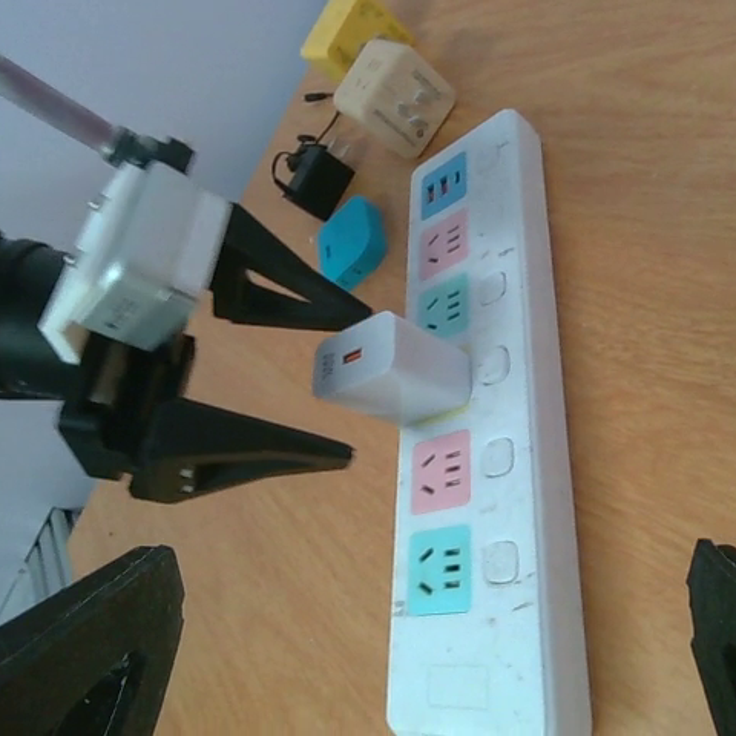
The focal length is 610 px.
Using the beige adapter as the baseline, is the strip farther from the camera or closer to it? Closer.
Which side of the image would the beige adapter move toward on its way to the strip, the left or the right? Right.
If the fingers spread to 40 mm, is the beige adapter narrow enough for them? No.
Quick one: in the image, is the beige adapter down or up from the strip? Up.
